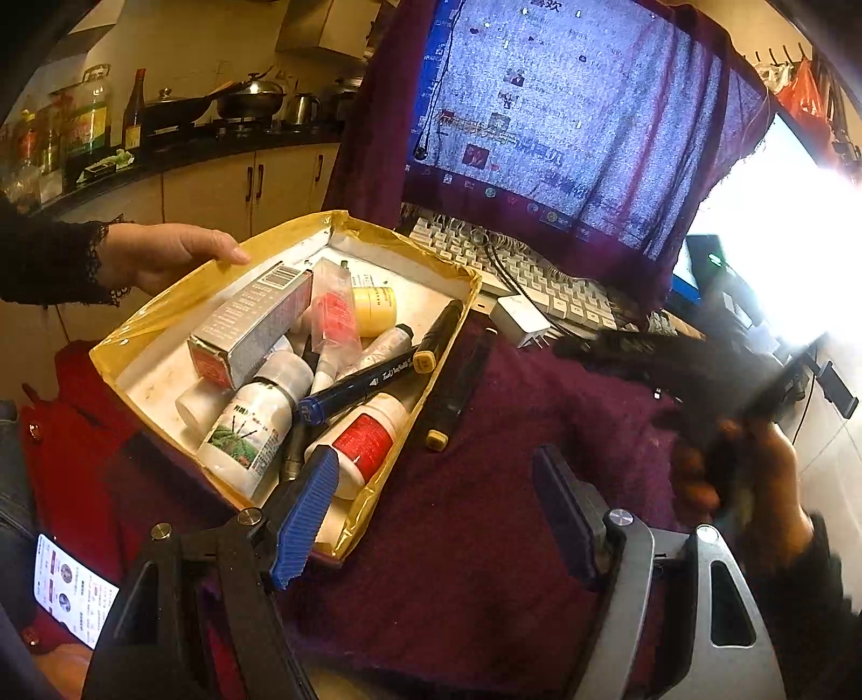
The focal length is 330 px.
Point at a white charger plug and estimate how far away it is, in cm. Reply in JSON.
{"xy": [520, 321], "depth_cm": 30.5}
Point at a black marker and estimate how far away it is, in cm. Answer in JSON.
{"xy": [458, 388], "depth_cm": 23.1}
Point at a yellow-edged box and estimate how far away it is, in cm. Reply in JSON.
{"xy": [280, 243], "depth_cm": 27.2}
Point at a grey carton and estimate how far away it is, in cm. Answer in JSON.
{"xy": [254, 323], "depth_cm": 14.6}
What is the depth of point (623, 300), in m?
0.406
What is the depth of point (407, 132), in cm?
30.2
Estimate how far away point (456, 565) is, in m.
0.147
